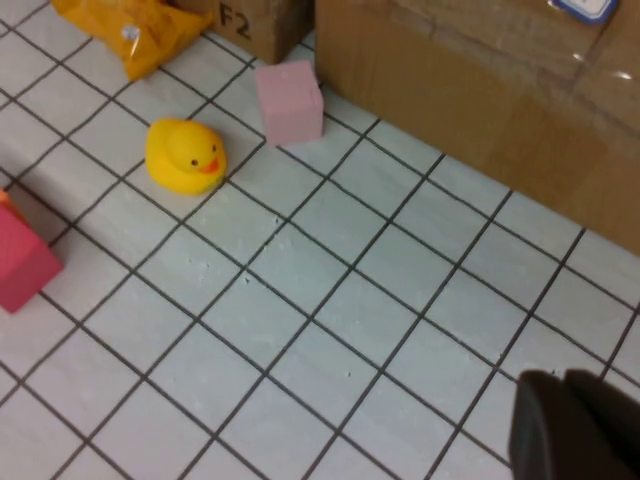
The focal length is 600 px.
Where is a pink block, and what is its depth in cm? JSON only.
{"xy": [290, 95], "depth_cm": 35.9}
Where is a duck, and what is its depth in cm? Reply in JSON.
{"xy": [185, 157], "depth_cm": 33.6}
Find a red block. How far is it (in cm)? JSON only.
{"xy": [27, 262], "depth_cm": 31.1}
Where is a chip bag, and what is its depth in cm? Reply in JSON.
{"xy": [147, 32], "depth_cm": 38.9}
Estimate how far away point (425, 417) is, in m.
0.316
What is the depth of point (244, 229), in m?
0.358
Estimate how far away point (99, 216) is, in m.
0.356
